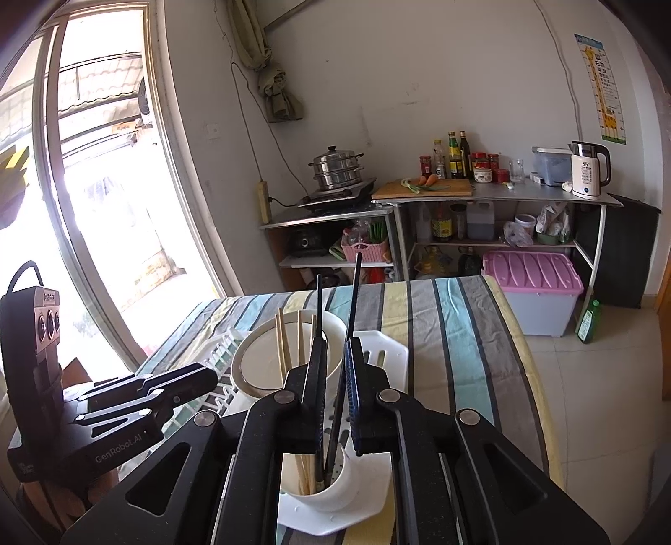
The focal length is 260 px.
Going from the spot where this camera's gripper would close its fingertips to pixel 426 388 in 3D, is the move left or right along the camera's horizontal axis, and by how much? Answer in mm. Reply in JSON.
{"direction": "right", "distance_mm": 113}

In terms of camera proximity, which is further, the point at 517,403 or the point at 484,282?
the point at 484,282

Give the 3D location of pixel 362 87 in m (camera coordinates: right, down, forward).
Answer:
(0.167, -1.106, 1.162)

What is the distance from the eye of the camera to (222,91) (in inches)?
39.23

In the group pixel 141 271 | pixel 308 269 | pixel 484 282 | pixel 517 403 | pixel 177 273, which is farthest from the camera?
pixel 177 273

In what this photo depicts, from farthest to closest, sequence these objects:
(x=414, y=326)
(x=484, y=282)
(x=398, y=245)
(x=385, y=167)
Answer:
(x=385, y=167) > (x=398, y=245) > (x=484, y=282) > (x=414, y=326)

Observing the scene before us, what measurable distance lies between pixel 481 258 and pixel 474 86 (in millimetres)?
969

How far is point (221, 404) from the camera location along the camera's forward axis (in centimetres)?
32.4

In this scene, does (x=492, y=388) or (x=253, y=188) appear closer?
(x=492, y=388)

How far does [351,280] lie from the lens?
1614 millimetres

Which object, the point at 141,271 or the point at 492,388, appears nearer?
the point at 492,388

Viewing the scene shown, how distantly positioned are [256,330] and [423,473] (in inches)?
13.12

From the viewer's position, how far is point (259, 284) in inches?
55.00

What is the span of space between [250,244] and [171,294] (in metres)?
2.187

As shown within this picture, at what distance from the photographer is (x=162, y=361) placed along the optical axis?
0.459 m

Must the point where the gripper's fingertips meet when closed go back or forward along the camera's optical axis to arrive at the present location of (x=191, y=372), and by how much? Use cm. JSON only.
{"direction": "forward", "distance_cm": 2.4}

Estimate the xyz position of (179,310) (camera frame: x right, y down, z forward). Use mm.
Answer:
(-1595, 300, 2327)

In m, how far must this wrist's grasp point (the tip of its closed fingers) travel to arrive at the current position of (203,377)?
0.100

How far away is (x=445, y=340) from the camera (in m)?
0.346

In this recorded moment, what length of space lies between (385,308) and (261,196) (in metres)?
1.089

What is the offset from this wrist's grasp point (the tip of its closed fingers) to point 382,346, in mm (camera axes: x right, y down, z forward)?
(68, 57, 228)

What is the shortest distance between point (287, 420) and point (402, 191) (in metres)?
1.102

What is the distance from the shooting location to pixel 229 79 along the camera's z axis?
3.294 ft

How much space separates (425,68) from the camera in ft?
3.163

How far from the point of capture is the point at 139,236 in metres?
2.277

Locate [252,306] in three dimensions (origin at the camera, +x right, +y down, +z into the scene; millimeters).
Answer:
(-185, 57, 567)

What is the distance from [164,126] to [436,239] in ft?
5.010
